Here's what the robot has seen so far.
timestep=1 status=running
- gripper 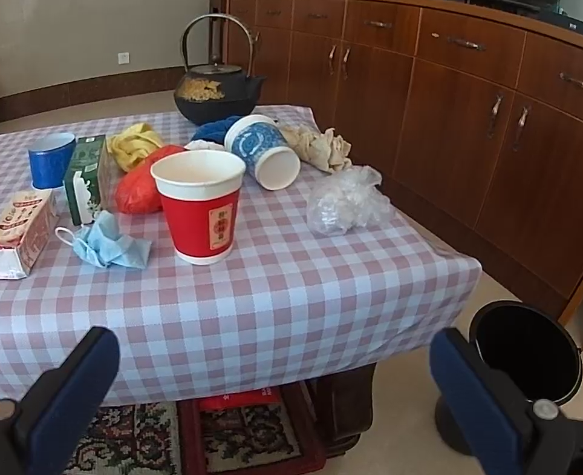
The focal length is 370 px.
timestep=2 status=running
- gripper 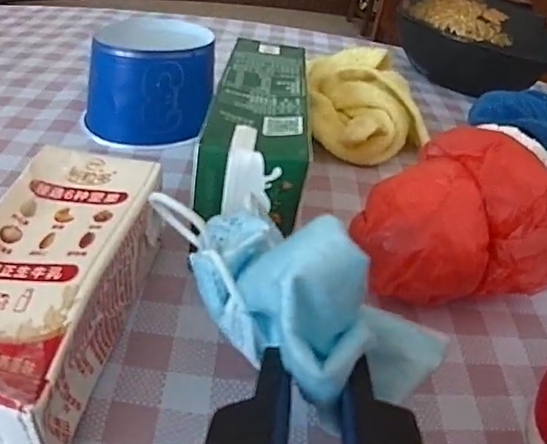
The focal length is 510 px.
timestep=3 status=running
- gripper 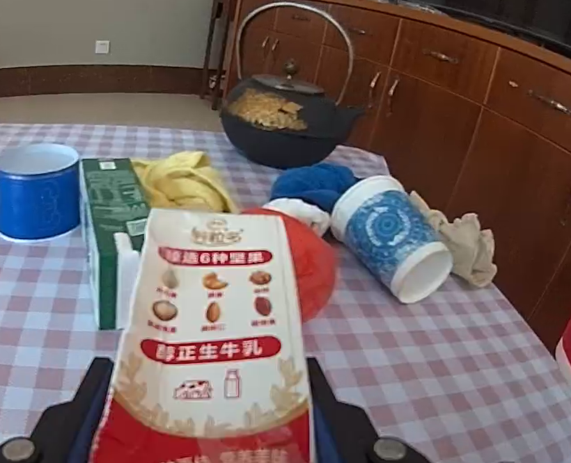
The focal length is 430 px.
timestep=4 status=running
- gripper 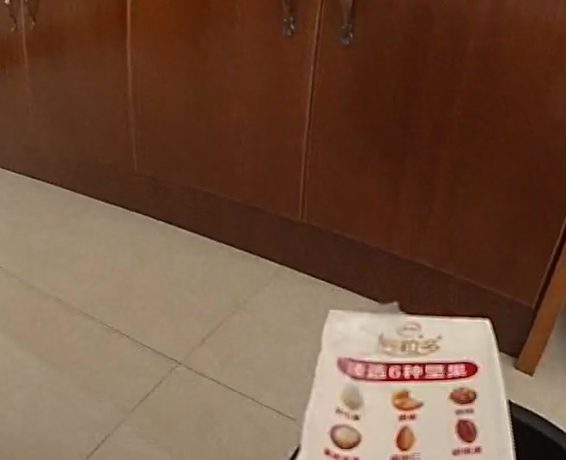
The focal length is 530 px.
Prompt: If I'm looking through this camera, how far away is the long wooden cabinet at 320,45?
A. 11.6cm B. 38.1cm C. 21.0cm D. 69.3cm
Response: D

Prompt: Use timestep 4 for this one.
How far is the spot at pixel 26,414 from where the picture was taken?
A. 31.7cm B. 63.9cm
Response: B

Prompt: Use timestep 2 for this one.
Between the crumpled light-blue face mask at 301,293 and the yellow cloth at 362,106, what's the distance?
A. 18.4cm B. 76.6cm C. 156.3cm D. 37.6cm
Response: A

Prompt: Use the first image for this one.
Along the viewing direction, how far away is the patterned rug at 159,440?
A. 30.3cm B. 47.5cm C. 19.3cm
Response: B

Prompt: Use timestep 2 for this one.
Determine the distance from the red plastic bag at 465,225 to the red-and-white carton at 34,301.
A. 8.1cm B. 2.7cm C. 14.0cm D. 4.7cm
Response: C

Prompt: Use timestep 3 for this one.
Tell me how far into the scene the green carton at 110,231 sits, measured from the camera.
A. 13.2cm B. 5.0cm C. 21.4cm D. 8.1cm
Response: C

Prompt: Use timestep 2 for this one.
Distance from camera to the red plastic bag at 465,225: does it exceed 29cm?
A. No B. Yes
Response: A

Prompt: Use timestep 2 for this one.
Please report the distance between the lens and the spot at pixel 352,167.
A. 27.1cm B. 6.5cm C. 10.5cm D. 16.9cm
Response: A

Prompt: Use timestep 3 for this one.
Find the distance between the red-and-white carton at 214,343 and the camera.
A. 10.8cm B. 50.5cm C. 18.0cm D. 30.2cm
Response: A

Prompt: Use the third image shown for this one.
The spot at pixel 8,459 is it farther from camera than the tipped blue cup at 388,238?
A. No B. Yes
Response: A

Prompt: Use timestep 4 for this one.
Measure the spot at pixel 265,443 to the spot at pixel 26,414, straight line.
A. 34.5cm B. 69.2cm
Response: A

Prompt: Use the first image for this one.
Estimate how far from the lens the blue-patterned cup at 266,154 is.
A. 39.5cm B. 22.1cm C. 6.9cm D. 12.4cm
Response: A

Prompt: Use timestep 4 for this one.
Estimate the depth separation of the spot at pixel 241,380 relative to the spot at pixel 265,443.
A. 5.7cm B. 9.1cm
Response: B

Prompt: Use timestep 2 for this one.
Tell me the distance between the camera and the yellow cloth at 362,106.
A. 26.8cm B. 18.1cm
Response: A

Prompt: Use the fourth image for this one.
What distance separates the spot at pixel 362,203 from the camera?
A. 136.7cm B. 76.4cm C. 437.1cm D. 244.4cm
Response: B

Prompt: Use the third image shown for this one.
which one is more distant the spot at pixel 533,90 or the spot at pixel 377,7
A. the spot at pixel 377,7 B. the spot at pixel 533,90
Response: A

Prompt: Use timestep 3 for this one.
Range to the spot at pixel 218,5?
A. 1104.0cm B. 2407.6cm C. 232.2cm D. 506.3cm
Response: C

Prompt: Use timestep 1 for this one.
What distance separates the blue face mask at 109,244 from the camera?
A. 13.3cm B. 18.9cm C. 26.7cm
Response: C

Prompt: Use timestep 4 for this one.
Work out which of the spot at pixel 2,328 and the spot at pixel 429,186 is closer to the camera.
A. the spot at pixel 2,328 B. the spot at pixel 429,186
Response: B

